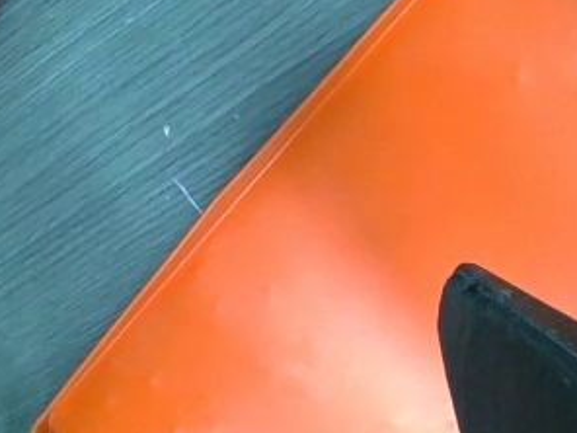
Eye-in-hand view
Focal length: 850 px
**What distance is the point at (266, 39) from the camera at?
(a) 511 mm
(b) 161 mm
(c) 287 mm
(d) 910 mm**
c

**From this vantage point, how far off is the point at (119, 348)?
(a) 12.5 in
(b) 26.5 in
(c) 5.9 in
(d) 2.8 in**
a

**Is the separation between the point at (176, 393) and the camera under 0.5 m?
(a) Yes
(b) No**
a

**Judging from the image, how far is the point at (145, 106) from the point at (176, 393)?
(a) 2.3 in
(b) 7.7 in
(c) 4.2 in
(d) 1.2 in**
c

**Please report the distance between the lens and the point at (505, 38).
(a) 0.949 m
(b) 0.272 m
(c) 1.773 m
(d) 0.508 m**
b

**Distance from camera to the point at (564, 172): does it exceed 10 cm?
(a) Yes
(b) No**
a

